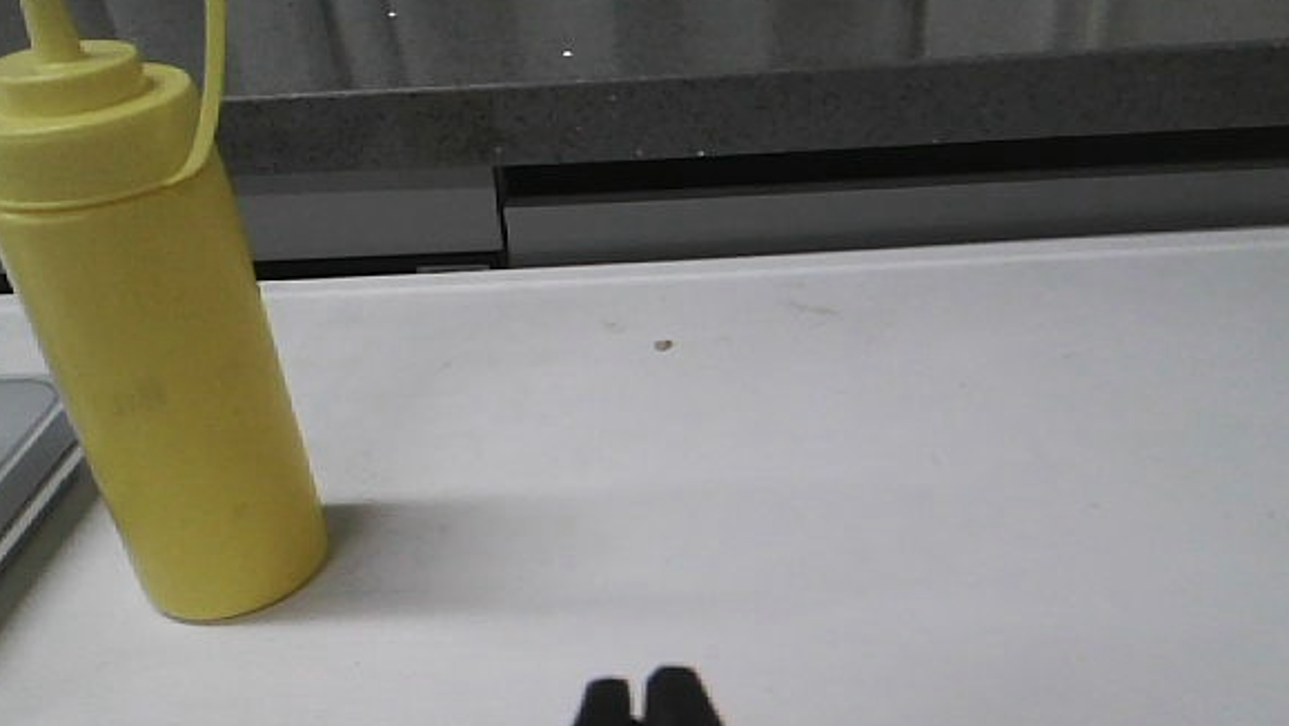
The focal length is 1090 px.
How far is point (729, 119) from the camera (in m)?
0.522
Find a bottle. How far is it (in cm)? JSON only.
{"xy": [85, 139], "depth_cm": 26.7}
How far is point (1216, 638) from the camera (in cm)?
32.7
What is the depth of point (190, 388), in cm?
30.9
